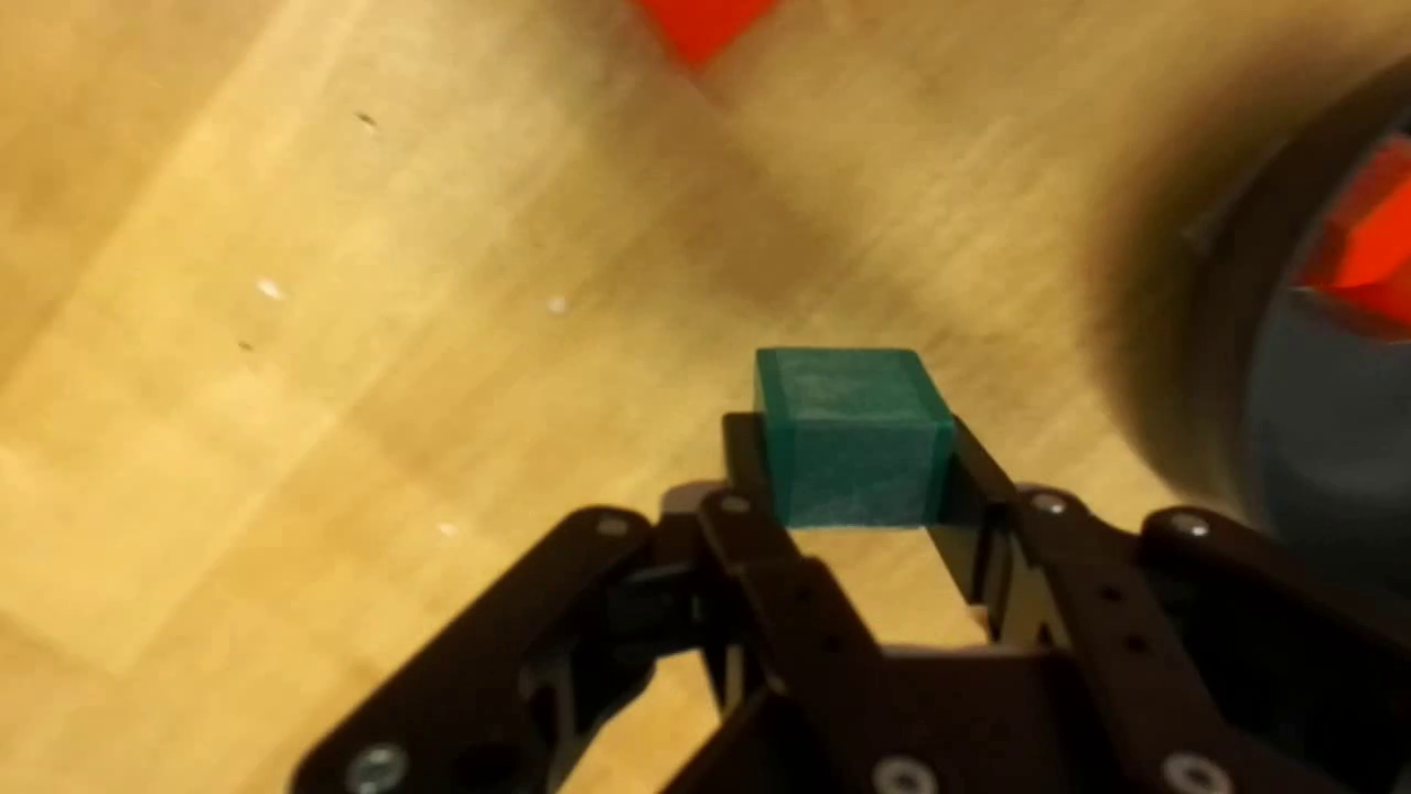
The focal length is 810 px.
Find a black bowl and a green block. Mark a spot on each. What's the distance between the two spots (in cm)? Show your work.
Black bowl: pixel (1328, 418), depth ≈ 25.9 cm
Green block: pixel (847, 386), depth ≈ 16.1 cm
Gap in the image plane ≈ 17.1 cm
Depth gap = 25.9 - 16.1 = 9.8 cm
Distance = √(gap in the image plane² + depth gap²) = √(17.1² + 9.8²) = 19.7 cm
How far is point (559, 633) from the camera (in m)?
0.097
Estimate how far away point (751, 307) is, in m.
0.243
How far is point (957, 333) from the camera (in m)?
0.249
